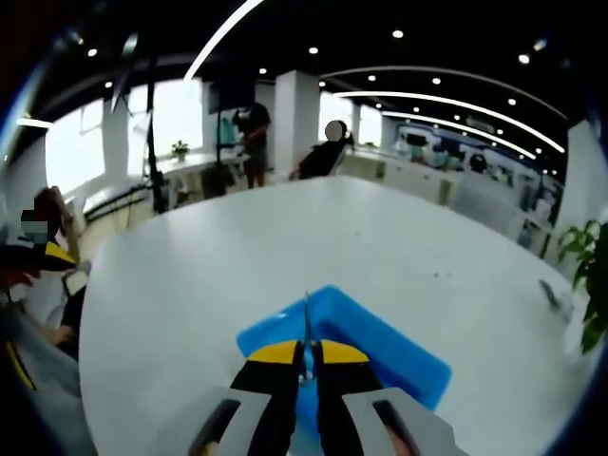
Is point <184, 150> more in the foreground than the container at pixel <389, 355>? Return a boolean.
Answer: False
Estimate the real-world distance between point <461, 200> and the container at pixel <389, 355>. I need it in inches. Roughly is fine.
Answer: Approximately 53 inches
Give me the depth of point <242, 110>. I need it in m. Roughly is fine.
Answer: Approximately 1.87 metres
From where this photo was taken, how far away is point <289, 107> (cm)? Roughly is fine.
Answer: Approximately 301 centimetres
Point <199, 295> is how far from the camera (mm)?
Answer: Approximately 266 millimetres
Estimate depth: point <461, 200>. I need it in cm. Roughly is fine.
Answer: Approximately 104 centimetres
